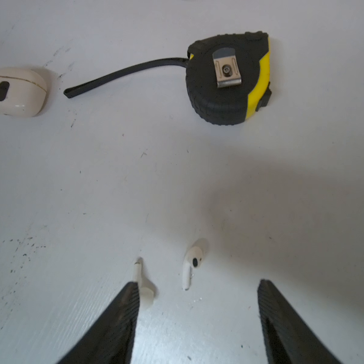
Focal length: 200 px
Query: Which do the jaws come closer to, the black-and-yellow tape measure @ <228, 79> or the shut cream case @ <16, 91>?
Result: The black-and-yellow tape measure
